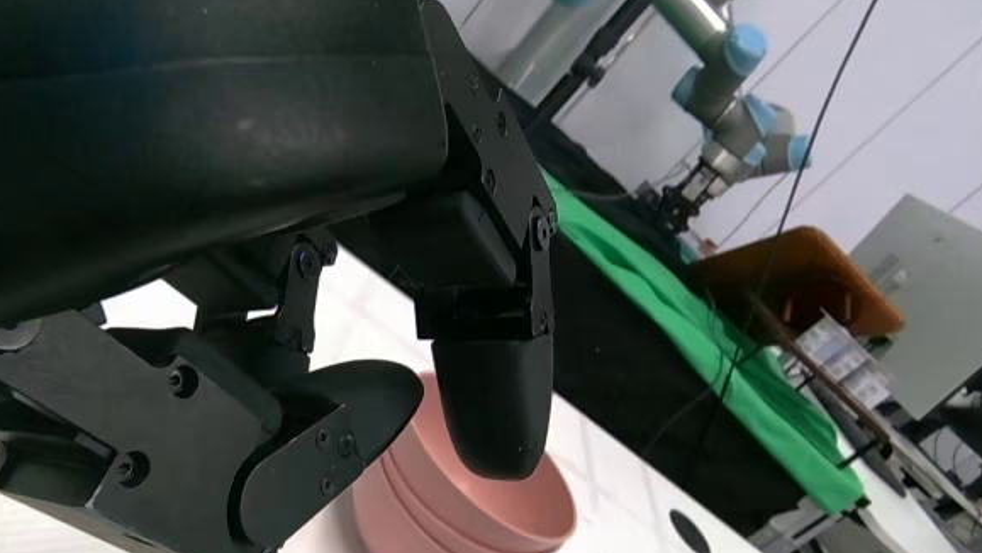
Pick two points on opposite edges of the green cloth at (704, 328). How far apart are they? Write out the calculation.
Physical span: about 61.7 cm
Opposite edges: (590, 208), (863, 496)
Apparent span = sqrt((863 - 590)^2 + (496 - 208)^2) = 397 px
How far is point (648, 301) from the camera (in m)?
0.925
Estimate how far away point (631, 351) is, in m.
0.939
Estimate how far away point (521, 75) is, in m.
1.625
